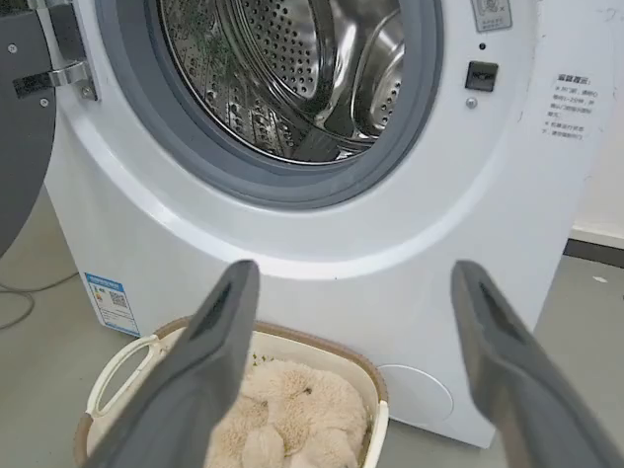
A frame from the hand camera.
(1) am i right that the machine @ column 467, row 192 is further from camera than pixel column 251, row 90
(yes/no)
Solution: no
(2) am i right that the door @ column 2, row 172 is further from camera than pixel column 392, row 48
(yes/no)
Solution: no
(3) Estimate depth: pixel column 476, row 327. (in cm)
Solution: 8.9 cm
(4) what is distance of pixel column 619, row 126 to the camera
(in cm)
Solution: 79.6 cm
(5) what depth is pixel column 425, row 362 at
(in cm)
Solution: 55.2 cm
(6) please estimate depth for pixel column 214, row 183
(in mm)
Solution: 557 mm
